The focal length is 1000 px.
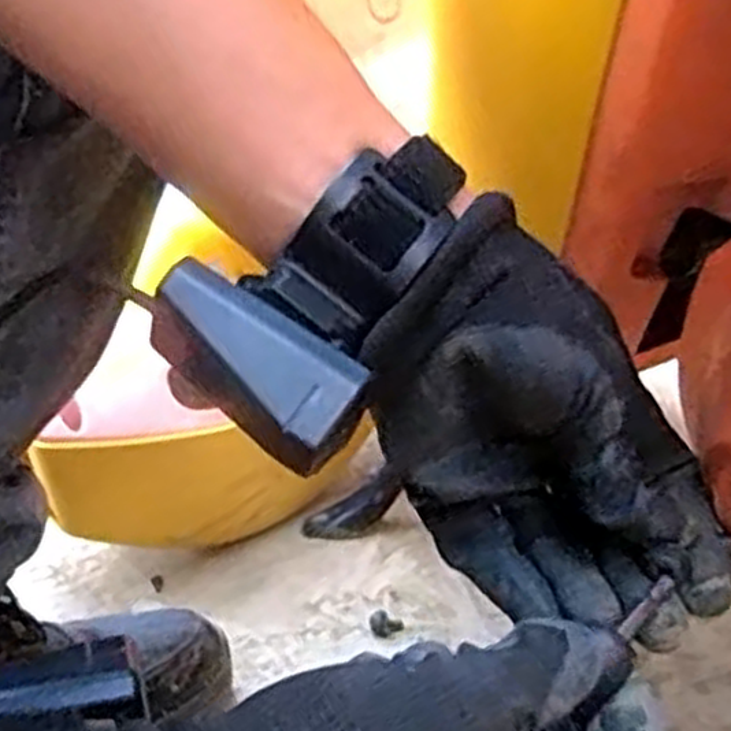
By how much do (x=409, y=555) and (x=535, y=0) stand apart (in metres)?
0.404

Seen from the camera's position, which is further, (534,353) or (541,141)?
(541,141)

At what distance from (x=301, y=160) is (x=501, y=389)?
0.087m

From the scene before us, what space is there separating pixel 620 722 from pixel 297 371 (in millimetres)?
131

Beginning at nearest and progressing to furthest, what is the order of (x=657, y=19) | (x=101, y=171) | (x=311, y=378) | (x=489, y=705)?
1. (x=489, y=705)
2. (x=311, y=378)
3. (x=657, y=19)
4. (x=101, y=171)

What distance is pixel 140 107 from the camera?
0.287 metres

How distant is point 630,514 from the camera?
0.306 meters

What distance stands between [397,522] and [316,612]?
4.32 inches

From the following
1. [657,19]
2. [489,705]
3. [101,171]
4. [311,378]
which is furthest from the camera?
[101,171]

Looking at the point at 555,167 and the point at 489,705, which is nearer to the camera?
the point at 489,705

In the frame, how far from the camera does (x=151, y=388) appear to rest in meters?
0.611

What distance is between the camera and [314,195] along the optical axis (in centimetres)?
29.4

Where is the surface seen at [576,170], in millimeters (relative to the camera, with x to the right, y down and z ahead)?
(74, -68, 369)

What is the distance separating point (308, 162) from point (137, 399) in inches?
13.87

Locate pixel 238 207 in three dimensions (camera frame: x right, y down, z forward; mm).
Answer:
(-38, -46, 301)

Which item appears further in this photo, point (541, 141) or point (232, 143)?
point (541, 141)

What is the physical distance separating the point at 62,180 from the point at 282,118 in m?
0.119

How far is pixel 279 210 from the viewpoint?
0.295 meters

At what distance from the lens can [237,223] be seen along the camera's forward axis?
30.7 centimetres

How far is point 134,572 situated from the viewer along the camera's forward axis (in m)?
0.680

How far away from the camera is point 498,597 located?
0.325 meters

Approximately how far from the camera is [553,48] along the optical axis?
35.4cm

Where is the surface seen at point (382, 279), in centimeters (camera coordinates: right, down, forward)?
(0.4, -2.4, 29.0)
